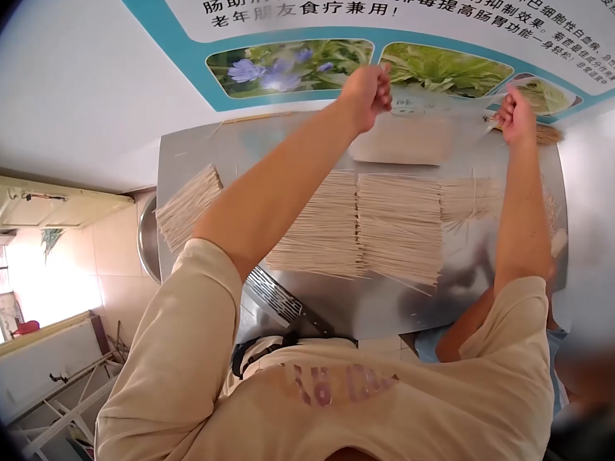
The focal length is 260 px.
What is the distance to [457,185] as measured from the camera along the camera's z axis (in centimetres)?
67.9

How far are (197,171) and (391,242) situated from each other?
2.068ft

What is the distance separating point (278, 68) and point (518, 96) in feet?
1.640

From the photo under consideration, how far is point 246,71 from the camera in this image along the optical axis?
47.2 cm

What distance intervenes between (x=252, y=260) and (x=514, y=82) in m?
0.727

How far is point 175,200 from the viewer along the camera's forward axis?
0.713 meters

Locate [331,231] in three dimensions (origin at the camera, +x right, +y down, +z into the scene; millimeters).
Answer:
(64, 2, 686)

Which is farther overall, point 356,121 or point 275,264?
point 275,264

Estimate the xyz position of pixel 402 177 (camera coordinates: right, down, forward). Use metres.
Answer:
(0.279, -0.157, 0.705)

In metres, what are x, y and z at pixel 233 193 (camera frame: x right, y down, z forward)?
(-0.079, -0.039, 0.259)

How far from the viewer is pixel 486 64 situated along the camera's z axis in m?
0.373

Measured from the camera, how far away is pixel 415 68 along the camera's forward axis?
1.480ft

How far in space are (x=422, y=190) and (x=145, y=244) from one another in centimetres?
151.3

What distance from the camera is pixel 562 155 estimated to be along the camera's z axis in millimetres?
619

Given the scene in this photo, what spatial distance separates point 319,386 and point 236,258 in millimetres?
200

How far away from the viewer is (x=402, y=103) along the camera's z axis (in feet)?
1.691

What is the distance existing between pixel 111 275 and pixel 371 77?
4.545 feet

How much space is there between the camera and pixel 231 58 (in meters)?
0.414

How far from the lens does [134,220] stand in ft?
4.716
